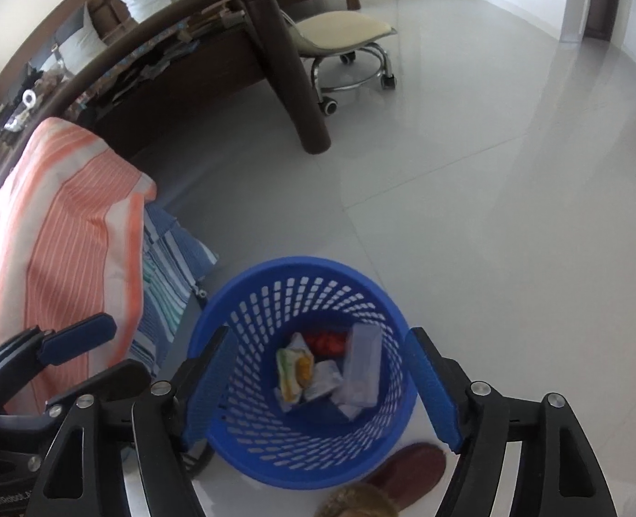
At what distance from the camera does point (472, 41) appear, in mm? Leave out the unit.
819

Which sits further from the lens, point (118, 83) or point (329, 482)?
point (118, 83)

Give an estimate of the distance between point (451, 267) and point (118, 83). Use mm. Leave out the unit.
1127

